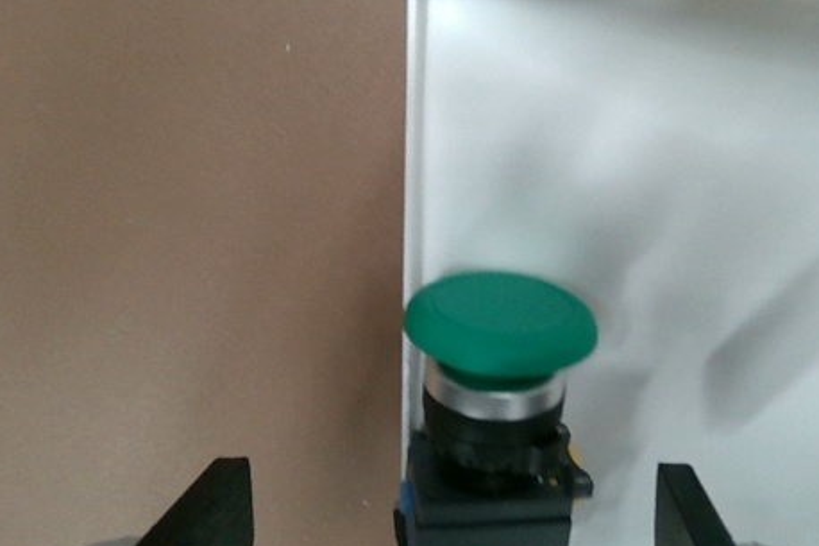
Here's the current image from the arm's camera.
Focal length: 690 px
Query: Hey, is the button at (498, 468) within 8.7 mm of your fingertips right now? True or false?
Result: False.
